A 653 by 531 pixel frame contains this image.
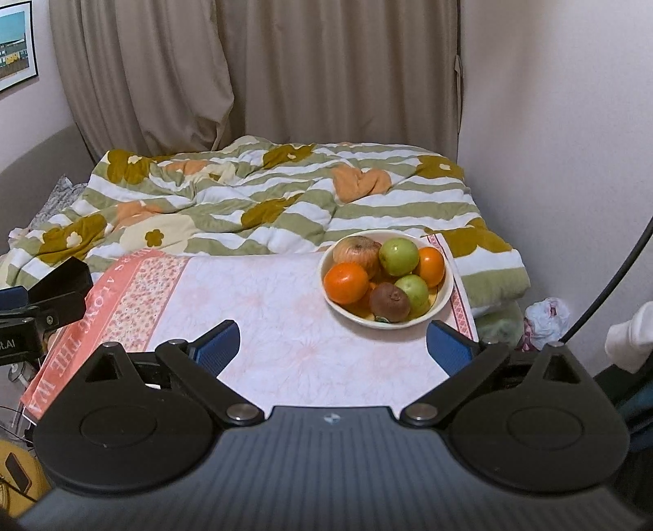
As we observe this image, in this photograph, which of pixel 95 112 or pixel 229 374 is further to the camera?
pixel 95 112

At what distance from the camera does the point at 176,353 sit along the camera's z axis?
8.2 centimetres

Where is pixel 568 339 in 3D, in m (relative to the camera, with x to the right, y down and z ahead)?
(0.475, 0.170, 0.456)

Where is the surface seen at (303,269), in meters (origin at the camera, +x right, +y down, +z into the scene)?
(-0.044, 0.025, 0.499)

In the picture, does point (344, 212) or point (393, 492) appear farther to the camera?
point (344, 212)

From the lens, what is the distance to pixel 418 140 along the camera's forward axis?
4.925ft

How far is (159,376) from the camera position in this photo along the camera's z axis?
0.266ft

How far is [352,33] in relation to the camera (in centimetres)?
112.2

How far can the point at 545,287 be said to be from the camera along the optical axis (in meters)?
0.754

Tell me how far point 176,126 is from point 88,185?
1.773 ft

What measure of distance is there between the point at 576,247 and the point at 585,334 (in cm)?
22.9

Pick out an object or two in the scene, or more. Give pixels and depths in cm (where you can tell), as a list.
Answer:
- striped floral quilt [285,204]
- cream bowl [447,292]: 40.0 cm
- cloth-covered tabletop [285,319]: 42.3 cm
- brown kiwi [389,301]: 35.5 cm

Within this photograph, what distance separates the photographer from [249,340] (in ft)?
1.299

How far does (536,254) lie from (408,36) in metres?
1.103

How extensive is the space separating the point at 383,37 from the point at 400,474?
1.513m

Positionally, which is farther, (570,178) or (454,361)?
(570,178)

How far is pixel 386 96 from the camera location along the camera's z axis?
52.62 inches

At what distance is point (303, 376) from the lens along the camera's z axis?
1.159 ft
